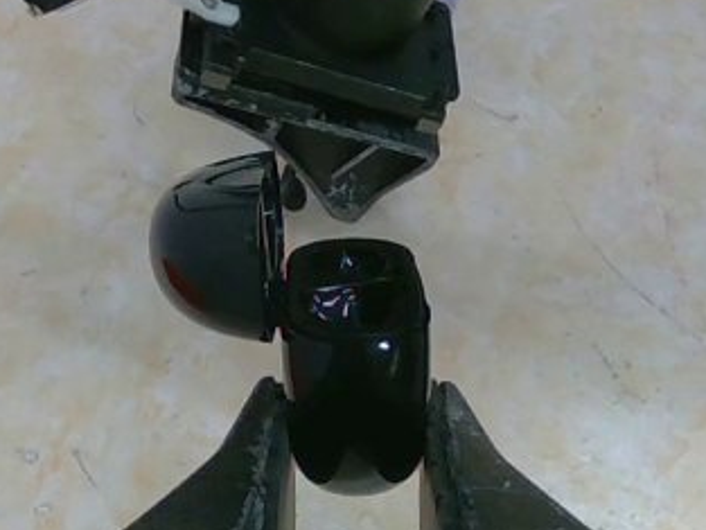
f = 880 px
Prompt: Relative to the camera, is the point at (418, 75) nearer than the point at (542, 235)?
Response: Yes

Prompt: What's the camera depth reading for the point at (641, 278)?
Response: 39.0 centimeters

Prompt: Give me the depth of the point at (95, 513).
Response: 34.5 centimeters

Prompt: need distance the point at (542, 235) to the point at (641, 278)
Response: 4.8 centimeters

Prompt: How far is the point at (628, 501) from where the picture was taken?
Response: 33.6 centimeters

